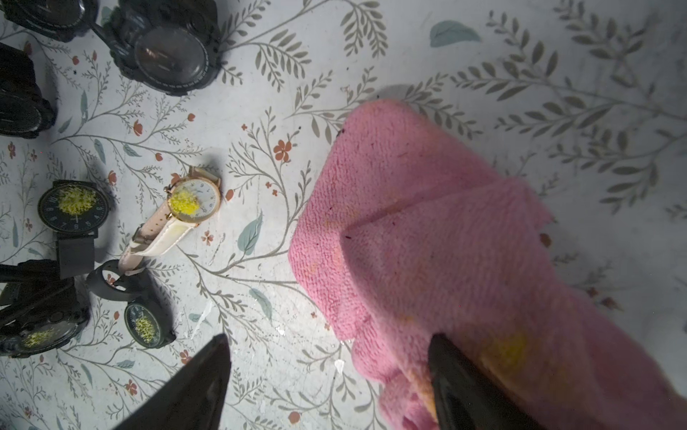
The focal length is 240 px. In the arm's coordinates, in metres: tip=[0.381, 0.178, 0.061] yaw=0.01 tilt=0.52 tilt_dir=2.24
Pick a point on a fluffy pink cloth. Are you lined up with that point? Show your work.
Fluffy pink cloth: at (397, 184)
Spot straight below the gripper: (357, 308)
Offset right in the picture ~ 0.019 m
Offset up in the picture ~ 0.062 m
Picture right, in the arm's axes = (cos(yaw), sin(yaw)) = (cos(0.01), sin(0.01)) = (1.000, 0.010)
Picture up, in the arm's axes = (-sin(yaw), cos(yaw)) = (-0.010, 1.000)
Move = offset right * picture right + offset up * picture up = 0.019 * (1.000, 0.010) + 0.062 * (-0.010, 1.000) = (0.018, 0.062) m
Goal = tip + move = (0.381, 0.178) + (0.018, 0.062) = (0.399, 0.240) m
Distance to move = sqrt(0.018**2 + 0.062**2) = 0.065 m
Lined up (within 0.02 m)? 0.065 >= 0.02, so no
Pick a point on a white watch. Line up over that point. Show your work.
White watch: at (194, 196)
Spot straight below the gripper: (357, 308)
Offset right in the picture ~ -0.111 m
Offset up in the picture ~ 0.055 m
Picture right, in the arm's axes = (cos(yaw), sin(yaw)) = (cos(0.01), sin(0.01)) = (1.000, 0.010)
Picture up, in the arm's axes = (-sin(yaw), cos(yaw)) = (-0.010, 1.000)
Move = offset right * picture right + offset up * picture up = -0.111 * (1.000, 0.010) + 0.055 * (-0.010, 1.000) = (-0.112, 0.054) m
Goal = tip + move = (0.381, 0.178) + (-0.112, 0.054) = (0.269, 0.232) m
Distance to move = sqrt((-0.112)**2 + 0.054**2) = 0.124 m
Already lined up (within 0.02 m)? 0.124 >= 0.02, so no
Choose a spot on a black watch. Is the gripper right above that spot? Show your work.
Black watch: at (72, 205)
Spot straight below the gripper: (357, 308)
Offset right in the picture ~ -0.235 m
Offset up in the picture ~ 0.047 m
Picture right, in the arm's axes = (cos(yaw), sin(yaw)) = (cos(0.01), sin(0.01)) = (1.000, 0.010)
Picture up, in the arm's axes = (-sin(yaw), cos(yaw)) = (-0.010, 1.000)
Move = offset right * picture right + offset up * picture up = -0.235 * (1.000, 0.010) + 0.047 * (-0.010, 1.000) = (-0.235, 0.045) m
Goal = tip + move = (0.381, 0.178) + (-0.235, 0.045) = (0.146, 0.223) m
Distance to move = sqrt((-0.235)**2 + 0.045**2) = 0.239 m
Lined up (within 0.02 m)? 0.239 >= 0.02, so no
